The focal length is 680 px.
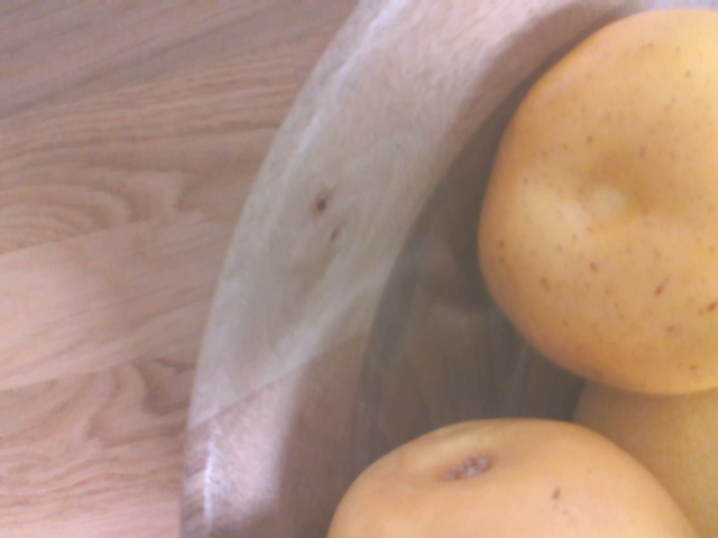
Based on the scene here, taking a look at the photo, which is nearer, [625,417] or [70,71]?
[625,417]

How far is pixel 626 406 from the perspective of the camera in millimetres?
145

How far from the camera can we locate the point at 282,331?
0.141m

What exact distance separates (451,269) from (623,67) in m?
0.064

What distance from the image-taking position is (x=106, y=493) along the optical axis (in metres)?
0.253

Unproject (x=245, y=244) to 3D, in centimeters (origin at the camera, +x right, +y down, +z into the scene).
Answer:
(-2.2, -0.3, 13.0)

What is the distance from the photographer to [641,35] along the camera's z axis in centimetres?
13.4

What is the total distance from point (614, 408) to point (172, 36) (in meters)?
0.204

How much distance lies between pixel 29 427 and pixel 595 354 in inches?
8.41

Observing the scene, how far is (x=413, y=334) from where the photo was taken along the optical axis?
174 mm

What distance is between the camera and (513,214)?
0.466 feet

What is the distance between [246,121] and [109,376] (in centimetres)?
10.7

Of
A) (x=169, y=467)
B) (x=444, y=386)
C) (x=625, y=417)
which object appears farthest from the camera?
(x=169, y=467)

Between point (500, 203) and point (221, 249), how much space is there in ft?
0.438

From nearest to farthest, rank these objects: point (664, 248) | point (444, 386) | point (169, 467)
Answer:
point (664, 248) < point (444, 386) < point (169, 467)

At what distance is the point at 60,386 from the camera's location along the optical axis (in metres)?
0.256

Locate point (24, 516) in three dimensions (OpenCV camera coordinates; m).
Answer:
(-0.126, 0.095, 0.256)

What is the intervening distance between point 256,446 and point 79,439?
145mm

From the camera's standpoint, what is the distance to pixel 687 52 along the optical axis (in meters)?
0.126

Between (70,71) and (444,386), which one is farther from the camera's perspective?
(70,71)

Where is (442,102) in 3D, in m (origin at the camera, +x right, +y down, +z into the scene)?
(0.018, -0.035, 0.149)

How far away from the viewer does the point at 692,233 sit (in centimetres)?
11.9
